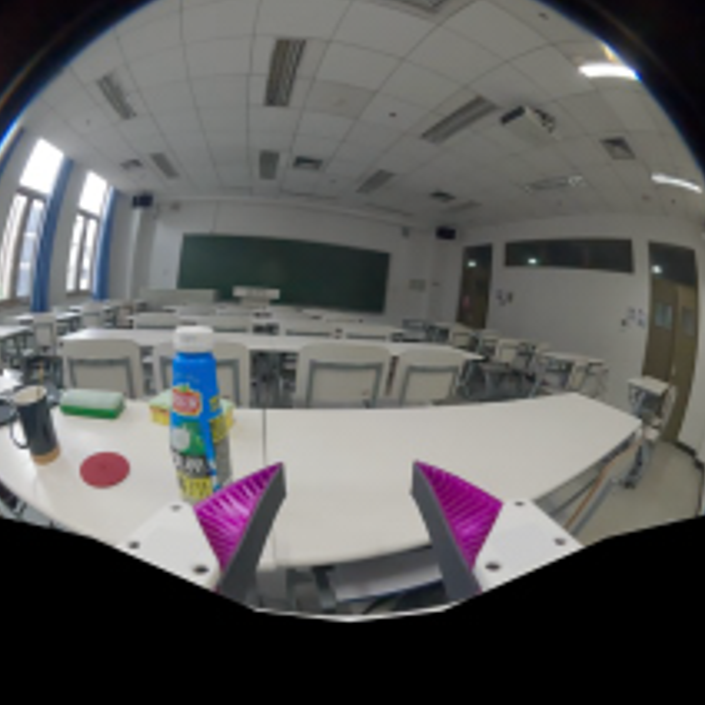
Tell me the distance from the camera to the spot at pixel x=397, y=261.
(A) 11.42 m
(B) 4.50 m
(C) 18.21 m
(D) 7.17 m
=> (D)
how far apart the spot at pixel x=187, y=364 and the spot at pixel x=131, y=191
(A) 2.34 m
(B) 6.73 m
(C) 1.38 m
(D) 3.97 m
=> (B)
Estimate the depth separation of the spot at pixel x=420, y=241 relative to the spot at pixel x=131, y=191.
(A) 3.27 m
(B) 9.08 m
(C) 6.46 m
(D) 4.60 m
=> (A)
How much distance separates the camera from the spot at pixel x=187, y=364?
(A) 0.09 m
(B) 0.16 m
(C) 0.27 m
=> (C)
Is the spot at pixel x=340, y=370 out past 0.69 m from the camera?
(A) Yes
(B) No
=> (A)
